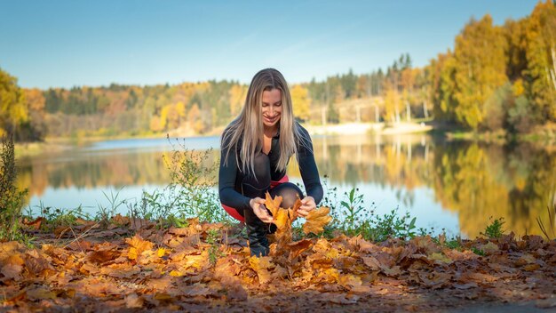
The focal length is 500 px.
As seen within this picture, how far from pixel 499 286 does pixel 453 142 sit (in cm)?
3700

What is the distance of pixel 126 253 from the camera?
3631 mm

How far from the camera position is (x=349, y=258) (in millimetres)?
3480

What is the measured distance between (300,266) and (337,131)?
6680cm

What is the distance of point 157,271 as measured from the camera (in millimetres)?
3150

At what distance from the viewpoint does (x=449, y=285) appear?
2957 millimetres

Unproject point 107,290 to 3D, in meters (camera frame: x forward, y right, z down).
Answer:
(2.80, -0.96, 0.75)

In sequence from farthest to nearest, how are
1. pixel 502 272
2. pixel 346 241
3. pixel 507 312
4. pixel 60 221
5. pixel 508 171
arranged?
pixel 508 171 > pixel 60 221 > pixel 346 241 > pixel 502 272 > pixel 507 312

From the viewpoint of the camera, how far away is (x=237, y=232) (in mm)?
4773

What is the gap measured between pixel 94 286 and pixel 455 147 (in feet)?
105

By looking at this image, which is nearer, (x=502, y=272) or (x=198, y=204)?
(x=502, y=272)

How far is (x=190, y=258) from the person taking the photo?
11.6 feet

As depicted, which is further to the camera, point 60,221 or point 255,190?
point 60,221

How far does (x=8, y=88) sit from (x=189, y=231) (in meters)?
40.4

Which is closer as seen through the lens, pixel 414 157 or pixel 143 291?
pixel 143 291

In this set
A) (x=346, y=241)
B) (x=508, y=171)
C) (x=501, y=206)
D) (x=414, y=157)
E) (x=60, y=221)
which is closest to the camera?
(x=346, y=241)

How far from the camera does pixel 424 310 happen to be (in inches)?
99.3

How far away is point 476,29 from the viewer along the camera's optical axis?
38469mm

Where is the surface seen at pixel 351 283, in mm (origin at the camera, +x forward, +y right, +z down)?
(2945, 434, 750)

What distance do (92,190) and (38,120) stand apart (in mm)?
45955

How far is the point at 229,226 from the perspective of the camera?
4.86 metres

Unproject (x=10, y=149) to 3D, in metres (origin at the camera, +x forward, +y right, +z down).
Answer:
(4.54, -2.44, -0.06)

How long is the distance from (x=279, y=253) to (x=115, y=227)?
2317 millimetres
